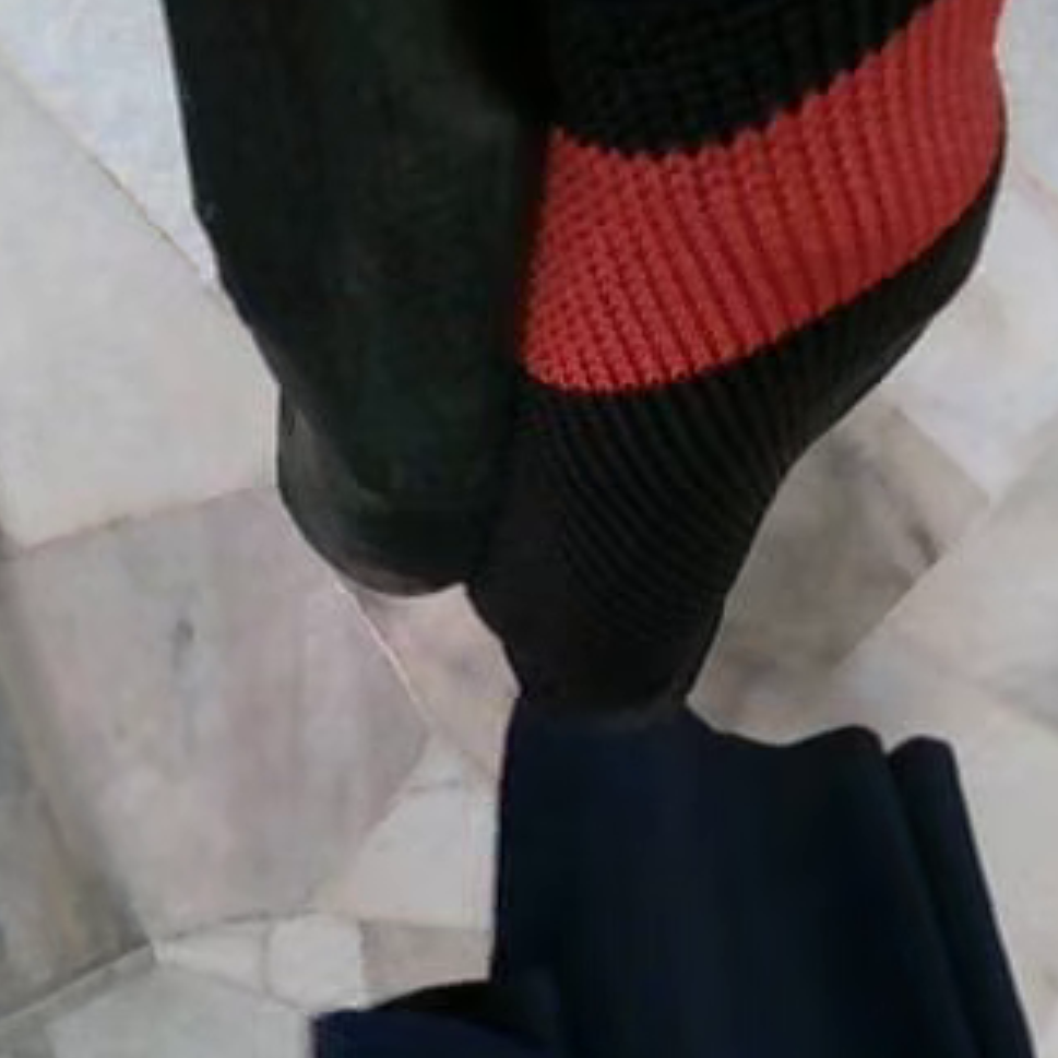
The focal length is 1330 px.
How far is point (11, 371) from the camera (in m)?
0.737
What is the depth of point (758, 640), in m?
0.773
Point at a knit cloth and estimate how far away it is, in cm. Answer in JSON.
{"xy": [777, 135], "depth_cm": 5.8}
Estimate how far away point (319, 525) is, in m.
0.081
